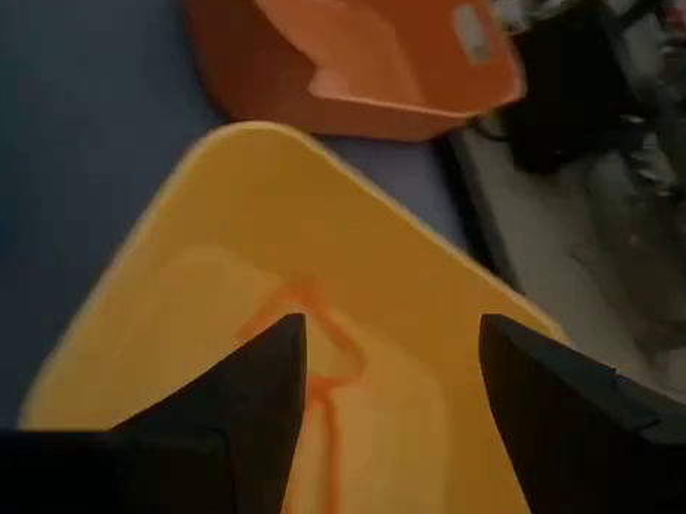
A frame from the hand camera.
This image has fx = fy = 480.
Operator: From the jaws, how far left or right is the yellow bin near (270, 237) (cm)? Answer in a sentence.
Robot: To line the gripper up with the yellow bin near (270, 237), it needs to move 4.9 cm left.
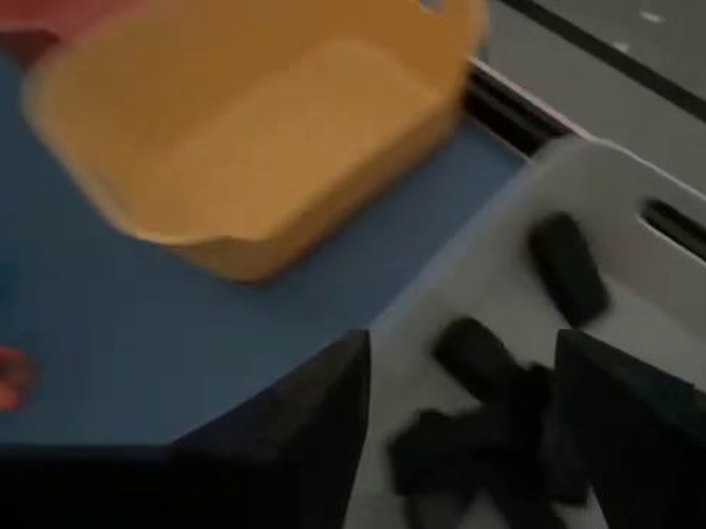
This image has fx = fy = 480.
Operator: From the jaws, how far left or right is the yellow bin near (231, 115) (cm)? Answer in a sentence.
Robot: To line the gripper up with the yellow bin, it needs to move 13.8 cm left.
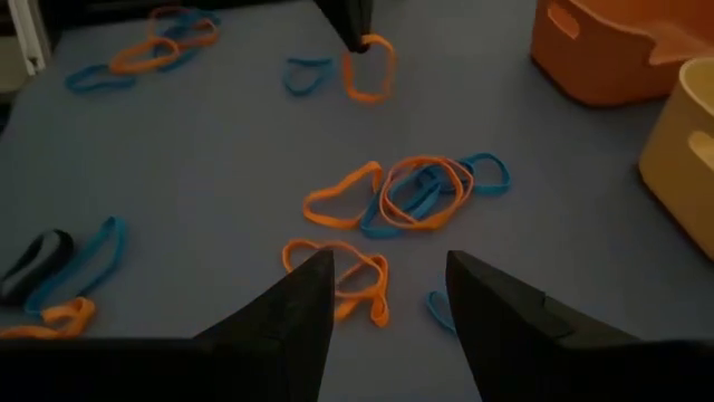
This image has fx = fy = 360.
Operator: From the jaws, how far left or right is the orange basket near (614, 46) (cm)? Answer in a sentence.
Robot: To line the gripper up with the orange basket near (614, 46), it needs to move 18.7 cm right.
